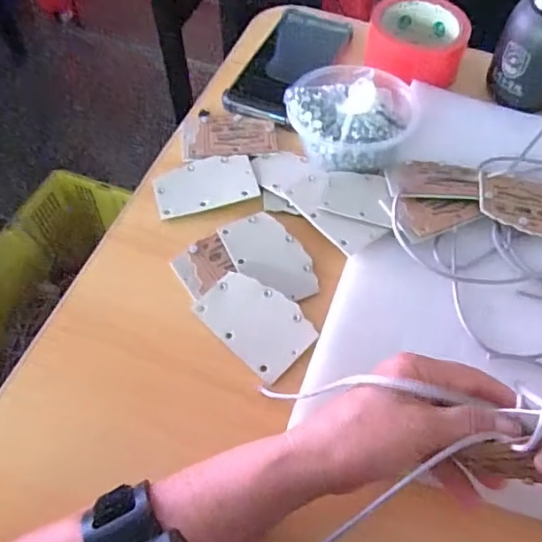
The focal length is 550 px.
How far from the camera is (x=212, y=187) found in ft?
1.557

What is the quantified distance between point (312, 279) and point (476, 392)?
0.162 m

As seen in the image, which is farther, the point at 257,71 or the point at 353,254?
the point at 257,71

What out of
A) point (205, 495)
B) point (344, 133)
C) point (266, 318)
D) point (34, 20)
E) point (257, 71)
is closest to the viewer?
point (205, 495)

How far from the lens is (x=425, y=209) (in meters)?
0.438

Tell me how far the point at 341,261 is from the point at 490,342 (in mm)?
126

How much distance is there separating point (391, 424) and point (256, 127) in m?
0.329

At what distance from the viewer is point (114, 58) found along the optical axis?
5.871 ft

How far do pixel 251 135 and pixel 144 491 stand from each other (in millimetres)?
332

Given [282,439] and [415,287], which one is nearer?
[282,439]

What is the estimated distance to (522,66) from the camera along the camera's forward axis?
50.0 centimetres

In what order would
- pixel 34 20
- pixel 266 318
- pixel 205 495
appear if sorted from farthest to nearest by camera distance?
pixel 34 20 → pixel 266 318 → pixel 205 495

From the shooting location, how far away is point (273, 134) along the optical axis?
51.1cm

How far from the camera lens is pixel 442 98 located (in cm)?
53.5

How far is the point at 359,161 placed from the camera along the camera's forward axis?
1.508 feet

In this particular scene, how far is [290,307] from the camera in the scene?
0.403 m

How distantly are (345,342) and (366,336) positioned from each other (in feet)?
0.053

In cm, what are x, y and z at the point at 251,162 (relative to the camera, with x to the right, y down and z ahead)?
(-1.6, -9.5, 49.0)

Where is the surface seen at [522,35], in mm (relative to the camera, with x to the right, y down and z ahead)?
(227, -211, 489)

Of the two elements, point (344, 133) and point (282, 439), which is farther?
point (344, 133)

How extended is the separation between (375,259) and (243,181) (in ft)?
0.448

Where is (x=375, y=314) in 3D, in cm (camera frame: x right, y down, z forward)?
(7.7, 3.3, 39.6)

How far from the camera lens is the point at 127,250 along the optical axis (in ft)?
1.471
